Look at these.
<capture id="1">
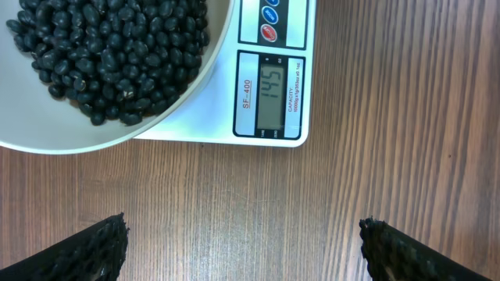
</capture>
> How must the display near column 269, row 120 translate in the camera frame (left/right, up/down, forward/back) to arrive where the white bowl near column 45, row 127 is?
Left: 13.5 centimetres / down: 0.8 centimetres / back: 5.6 centimetres
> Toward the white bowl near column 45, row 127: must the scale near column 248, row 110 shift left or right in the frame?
Left
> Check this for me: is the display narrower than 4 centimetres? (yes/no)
Yes
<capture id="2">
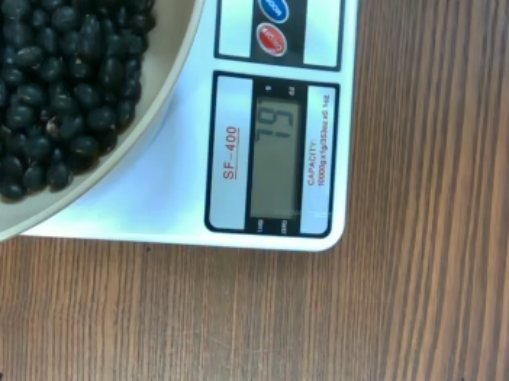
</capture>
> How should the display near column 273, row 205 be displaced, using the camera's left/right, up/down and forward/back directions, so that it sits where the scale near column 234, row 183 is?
Left: 1.7 centimetres / up: 0.9 centimetres / back: 0.3 centimetres
